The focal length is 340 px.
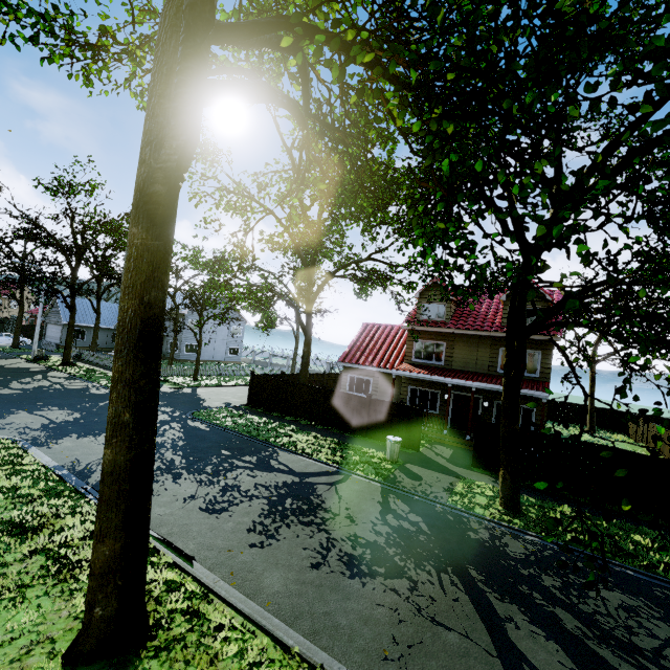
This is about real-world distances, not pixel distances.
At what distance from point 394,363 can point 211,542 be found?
17252 millimetres

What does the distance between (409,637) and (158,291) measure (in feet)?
22.6

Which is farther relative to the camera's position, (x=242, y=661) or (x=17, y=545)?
(x=17, y=545)

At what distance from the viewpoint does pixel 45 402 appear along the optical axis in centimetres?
1709

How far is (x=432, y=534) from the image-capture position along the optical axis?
29.2 ft

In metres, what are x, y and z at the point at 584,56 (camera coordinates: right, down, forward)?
(3.02, -3.37, 4.05)

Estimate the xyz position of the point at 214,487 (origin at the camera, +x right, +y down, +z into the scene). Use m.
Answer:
(-3.63, 4.57, 10.05)

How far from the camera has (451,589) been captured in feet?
22.4

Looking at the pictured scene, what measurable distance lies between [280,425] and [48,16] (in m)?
15.7

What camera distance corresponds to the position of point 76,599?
5.39 meters

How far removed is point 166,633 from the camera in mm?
5043

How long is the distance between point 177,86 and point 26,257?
45.5m

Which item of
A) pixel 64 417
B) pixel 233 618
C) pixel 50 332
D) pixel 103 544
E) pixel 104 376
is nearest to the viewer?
pixel 103 544

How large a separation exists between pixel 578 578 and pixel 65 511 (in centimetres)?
1199

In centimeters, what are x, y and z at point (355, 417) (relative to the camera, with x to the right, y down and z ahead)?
(109, 437, 1783)

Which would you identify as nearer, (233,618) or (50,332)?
(233,618)

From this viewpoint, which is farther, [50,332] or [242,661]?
[50,332]

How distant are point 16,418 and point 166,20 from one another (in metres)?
16.6

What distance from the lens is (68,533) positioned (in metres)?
7.04

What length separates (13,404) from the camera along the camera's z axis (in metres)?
16.0

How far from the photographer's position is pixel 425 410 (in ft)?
68.2

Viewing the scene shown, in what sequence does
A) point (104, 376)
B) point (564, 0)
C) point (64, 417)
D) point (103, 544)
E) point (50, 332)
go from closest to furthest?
point (564, 0), point (103, 544), point (64, 417), point (104, 376), point (50, 332)

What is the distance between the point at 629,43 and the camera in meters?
3.85
